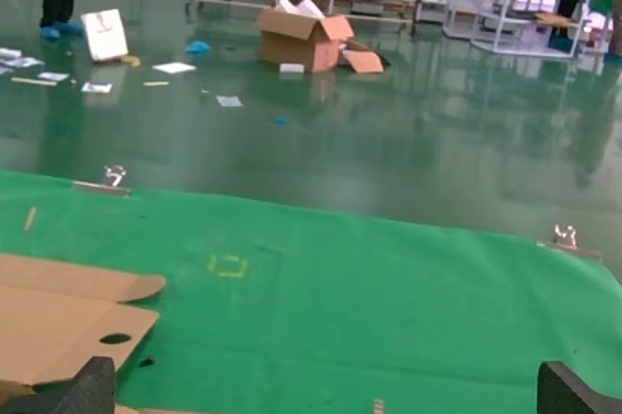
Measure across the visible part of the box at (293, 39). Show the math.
Actual span: about 55.1 cm
Endpoints: (261, 36), (339, 45)
Span in the image = sqrt((339 - 261)^2 + (45 - 36)^2) = 79 px
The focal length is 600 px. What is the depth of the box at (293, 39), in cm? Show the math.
Distance from the camera = focal length * actual span / span in the image = 600 * 55.1 / 79 = 418.5 cm
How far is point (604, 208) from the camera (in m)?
2.576
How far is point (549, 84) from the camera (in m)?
4.365
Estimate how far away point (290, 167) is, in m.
2.778
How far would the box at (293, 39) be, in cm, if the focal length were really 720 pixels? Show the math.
Distance from the camera = focal length * actual span / span in the image = 720 * 55.1 / 79 = 502.2 cm
